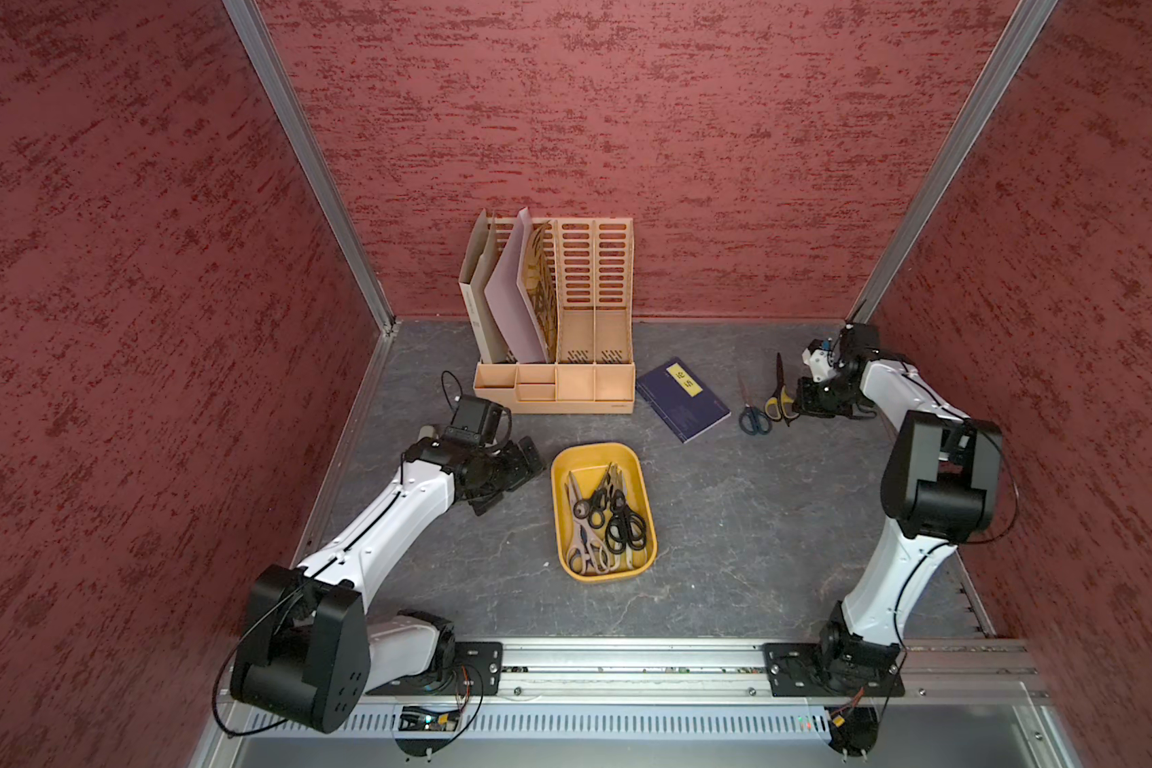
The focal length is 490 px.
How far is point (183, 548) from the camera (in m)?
0.67
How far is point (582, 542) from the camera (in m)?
0.86
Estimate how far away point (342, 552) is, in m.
0.46
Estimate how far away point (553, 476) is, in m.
0.89
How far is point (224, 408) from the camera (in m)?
0.74
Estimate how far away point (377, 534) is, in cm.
48.5
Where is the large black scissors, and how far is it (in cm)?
(624, 529), 85.7 cm
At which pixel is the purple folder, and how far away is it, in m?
(505, 294), 0.957 m
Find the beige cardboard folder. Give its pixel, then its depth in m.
(482, 320), 0.929 m
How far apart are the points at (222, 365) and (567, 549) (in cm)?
60.9
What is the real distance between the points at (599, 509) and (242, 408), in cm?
60.4
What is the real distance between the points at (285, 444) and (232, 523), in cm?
15.9
